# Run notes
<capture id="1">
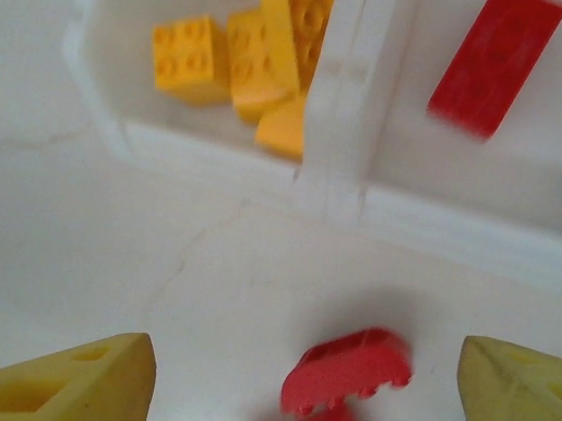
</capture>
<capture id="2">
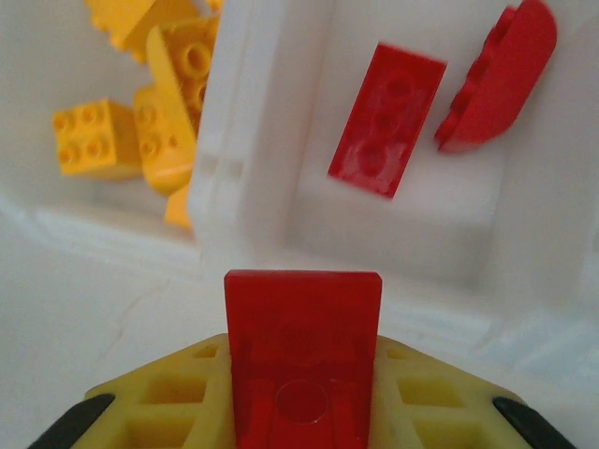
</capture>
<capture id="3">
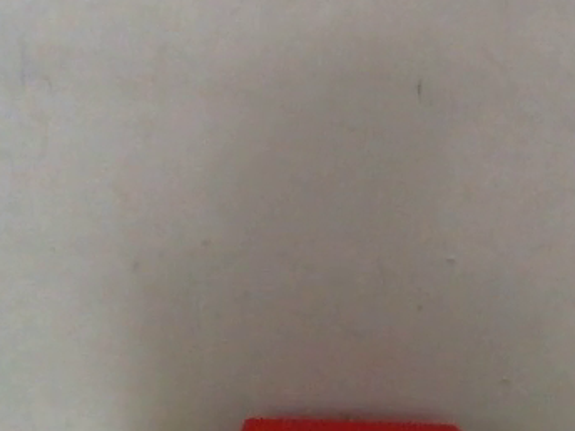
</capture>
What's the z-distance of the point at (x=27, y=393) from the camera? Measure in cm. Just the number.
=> 10.2
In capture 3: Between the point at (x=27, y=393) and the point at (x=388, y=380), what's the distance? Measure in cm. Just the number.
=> 5.6
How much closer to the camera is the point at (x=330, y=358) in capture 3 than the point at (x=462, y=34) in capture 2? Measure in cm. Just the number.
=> 7.9
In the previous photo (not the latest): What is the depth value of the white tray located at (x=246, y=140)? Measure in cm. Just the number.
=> 12.0
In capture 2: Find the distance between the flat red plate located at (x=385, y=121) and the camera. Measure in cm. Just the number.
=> 16.0
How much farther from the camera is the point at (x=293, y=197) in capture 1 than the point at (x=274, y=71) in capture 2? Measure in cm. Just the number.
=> 7.3
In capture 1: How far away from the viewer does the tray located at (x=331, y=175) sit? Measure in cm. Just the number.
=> 17.0
